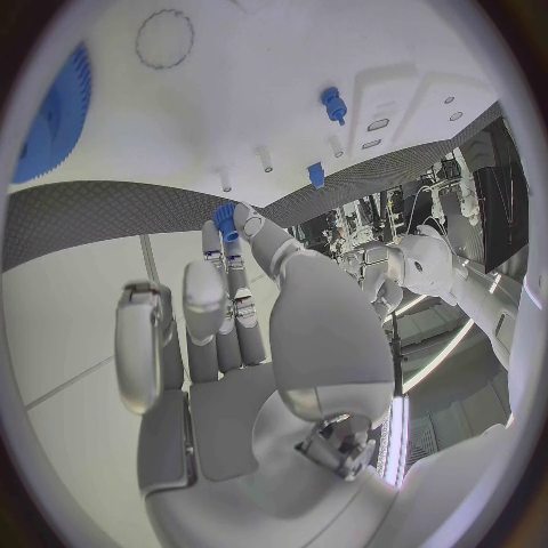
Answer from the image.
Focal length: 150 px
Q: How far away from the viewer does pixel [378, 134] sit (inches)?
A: Around 4.8 in.
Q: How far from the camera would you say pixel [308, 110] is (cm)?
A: Close to 9.1 cm.
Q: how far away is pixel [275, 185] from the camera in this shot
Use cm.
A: Maybe 22.0 cm.
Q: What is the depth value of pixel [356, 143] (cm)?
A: It's roughly 13.9 cm from the lens.
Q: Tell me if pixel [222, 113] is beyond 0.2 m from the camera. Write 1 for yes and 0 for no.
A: 0
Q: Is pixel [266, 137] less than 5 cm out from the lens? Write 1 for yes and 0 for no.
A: 0
